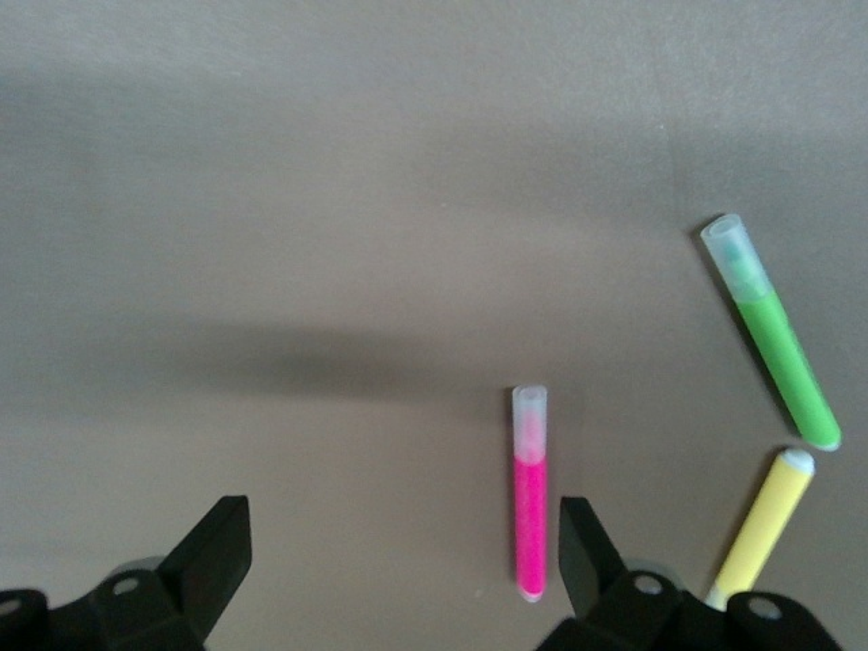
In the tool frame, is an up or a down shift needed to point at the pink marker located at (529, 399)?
Up.
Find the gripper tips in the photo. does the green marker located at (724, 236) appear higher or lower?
Higher.
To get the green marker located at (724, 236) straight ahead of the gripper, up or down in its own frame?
Up.
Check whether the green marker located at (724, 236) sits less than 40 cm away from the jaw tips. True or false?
True.
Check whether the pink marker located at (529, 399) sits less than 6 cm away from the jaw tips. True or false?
False.
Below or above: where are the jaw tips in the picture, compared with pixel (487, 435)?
Below.
